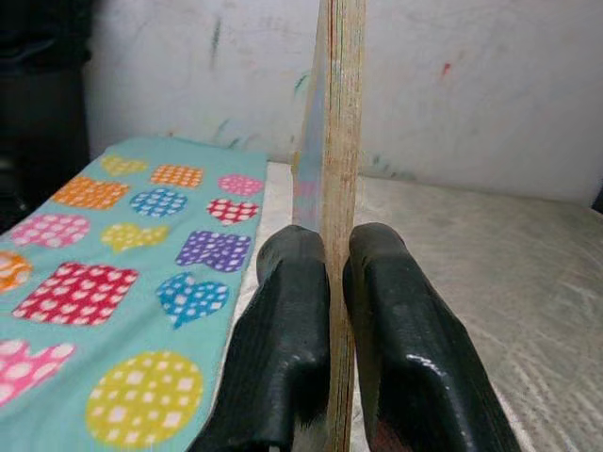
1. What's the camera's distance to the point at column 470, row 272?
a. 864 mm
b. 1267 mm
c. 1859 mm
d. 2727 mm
a
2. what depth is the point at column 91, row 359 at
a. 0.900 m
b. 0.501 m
b
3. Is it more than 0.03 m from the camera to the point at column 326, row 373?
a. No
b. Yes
b
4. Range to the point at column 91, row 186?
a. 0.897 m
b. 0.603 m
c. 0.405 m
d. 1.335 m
a
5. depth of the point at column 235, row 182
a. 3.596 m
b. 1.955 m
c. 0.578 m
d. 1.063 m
d
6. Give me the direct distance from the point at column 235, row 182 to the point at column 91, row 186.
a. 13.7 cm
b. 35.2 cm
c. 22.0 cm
b
